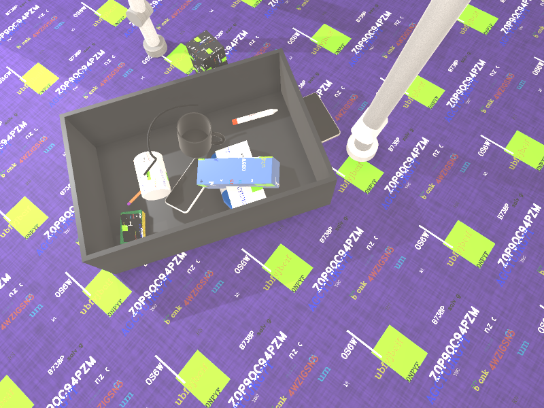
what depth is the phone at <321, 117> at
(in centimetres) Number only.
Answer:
112.6
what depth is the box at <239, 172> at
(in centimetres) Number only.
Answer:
93.1
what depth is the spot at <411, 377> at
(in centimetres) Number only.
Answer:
89.4
